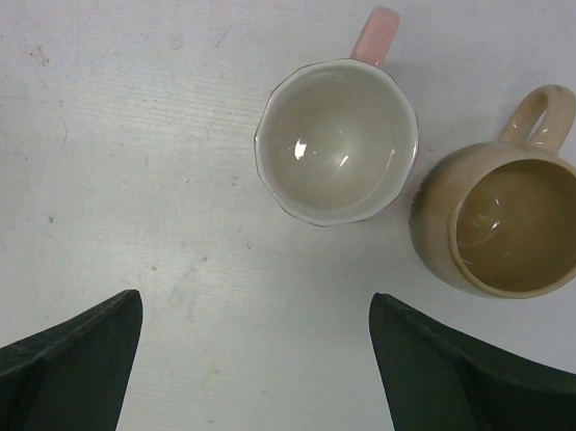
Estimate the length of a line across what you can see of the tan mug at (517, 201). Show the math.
Real span ≈ 9.8 cm
Opposite edges: (473, 144), (574, 276)
Span in the image = √((574 - 473)² + (276 - 144)²) = 166 px
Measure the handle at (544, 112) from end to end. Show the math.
Real span ≈ 3.9 cm
Opposite edges: (529, 144), (558, 85)
Span in the image = √((558 - 529)² + (144 - 85)²) = 66 px
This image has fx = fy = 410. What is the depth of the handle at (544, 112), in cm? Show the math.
Distance = focal length × real span / span in the image = 410 × 3.9 / 66 = 24.2 cm
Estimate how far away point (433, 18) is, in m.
0.292
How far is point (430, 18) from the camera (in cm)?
29.2
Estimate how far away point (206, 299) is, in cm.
34.3
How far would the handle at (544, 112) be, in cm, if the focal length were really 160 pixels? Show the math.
Distance = focal length × real span / span in the image = 160 × 3.9 / 66 = 9.5 cm
